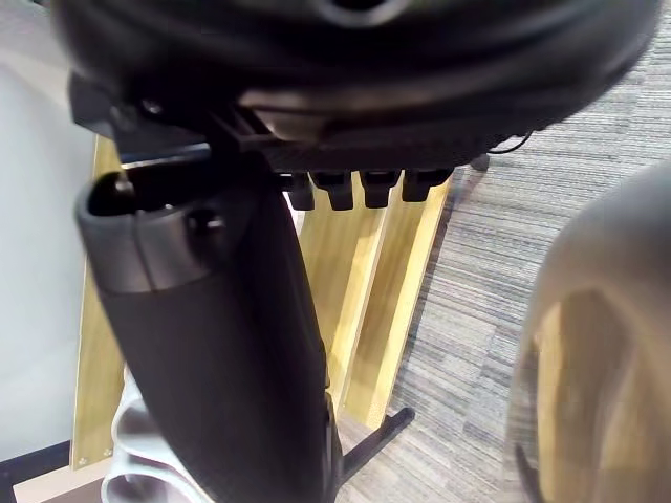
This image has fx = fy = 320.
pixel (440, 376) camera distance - 61.3 centimeters
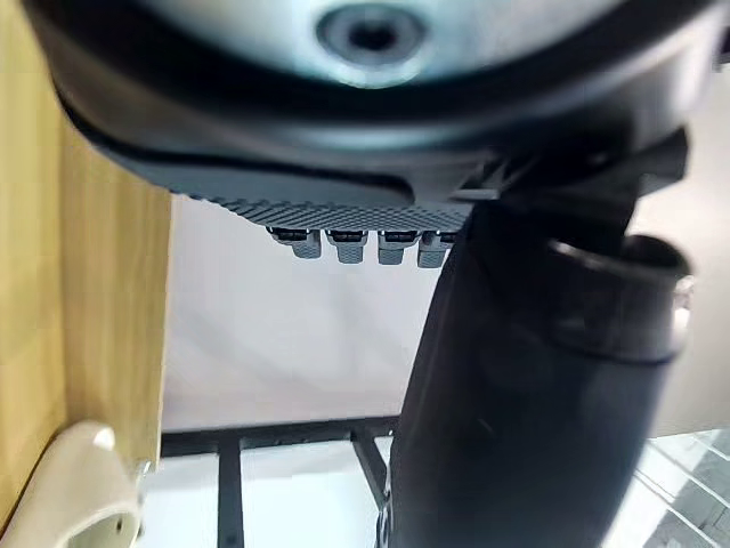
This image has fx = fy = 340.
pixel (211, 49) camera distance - 3.9 centimeters
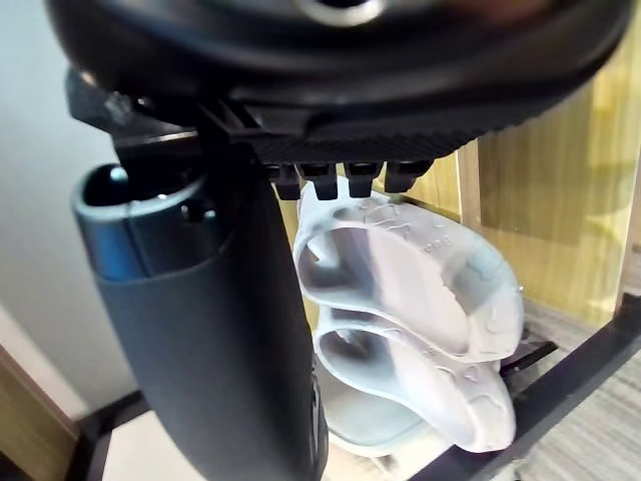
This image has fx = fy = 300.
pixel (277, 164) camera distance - 7.2 centimeters
